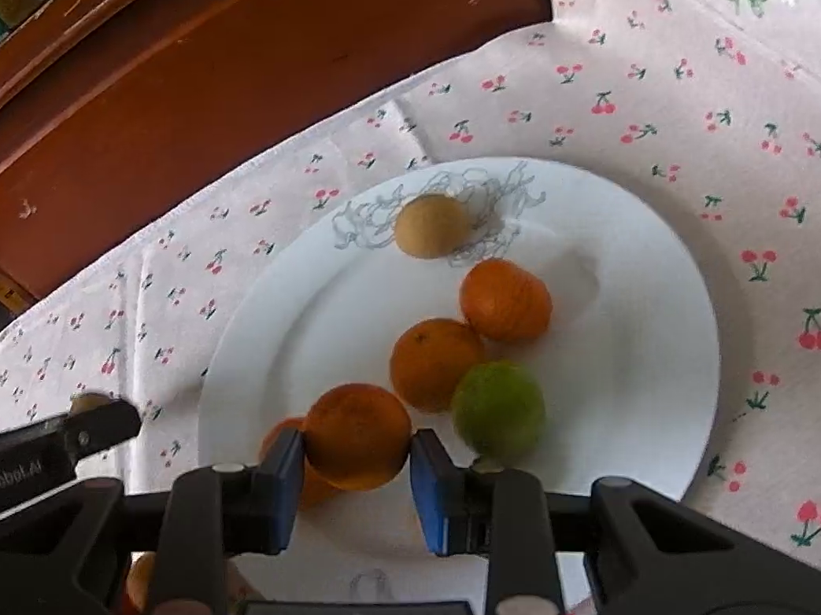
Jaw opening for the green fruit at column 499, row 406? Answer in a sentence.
The green fruit at column 499, row 406 measures 2.8 cm across.
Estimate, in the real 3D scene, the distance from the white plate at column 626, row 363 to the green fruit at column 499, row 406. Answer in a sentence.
The segment joining the white plate at column 626, row 363 and the green fruit at column 499, row 406 has a length of 5.2 cm.
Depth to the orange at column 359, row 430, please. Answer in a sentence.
Seen from the camera, the orange at column 359, row 430 lies at a depth of 13.8 cm.
